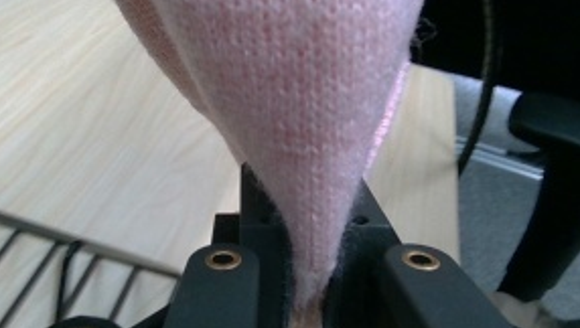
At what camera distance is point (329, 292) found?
8.4 cm

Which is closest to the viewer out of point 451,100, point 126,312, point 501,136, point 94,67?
point 126,312

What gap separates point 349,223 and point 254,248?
19 millimetres

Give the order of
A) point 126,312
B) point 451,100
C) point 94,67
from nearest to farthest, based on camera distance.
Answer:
point 126,312 → point 94,67 → point 451,100

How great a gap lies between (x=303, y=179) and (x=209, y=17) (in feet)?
0.097

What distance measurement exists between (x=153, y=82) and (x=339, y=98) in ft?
1.403

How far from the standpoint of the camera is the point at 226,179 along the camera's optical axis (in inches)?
15.15

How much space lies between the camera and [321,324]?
0.088 meters

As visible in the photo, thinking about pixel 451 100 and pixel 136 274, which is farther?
pixel 451 100

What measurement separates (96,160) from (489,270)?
3.176ft

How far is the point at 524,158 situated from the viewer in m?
1.359

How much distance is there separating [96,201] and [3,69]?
0.683 ft

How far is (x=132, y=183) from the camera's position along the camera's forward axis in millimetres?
363

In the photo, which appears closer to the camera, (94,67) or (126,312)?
(126,312)

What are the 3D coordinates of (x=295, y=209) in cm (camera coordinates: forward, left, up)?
(7.7, -0.1, -0.8)

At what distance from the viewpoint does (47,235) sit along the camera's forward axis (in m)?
0.313

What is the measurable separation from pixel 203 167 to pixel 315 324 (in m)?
0.314

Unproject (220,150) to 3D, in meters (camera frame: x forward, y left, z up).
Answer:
(0.406, 0.066, 0.012)

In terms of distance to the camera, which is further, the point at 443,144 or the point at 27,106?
the point at 443,144

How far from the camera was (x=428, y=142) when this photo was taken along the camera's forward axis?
46.7 cm

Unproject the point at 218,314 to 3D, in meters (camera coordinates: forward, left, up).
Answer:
(0.060, 0.010, -0.021)

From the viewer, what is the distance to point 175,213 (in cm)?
35.0

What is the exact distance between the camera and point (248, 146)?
0.071 m
